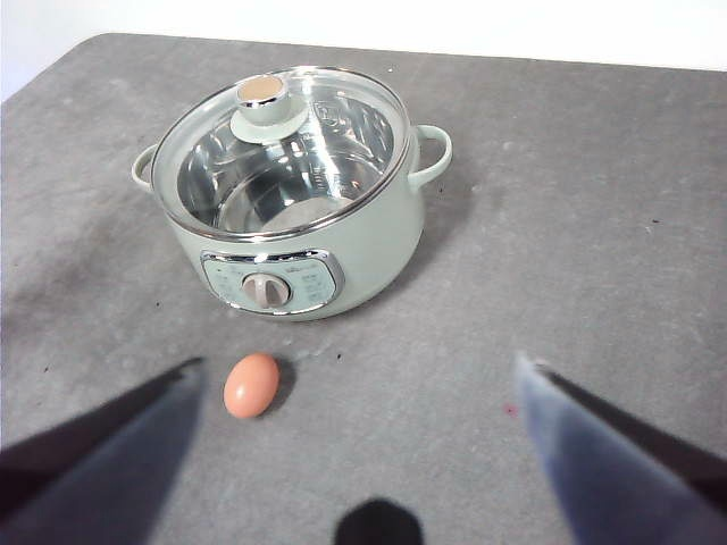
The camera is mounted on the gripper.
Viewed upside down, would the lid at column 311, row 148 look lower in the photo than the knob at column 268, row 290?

yes

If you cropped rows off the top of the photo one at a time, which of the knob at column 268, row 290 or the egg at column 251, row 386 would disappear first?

the knob

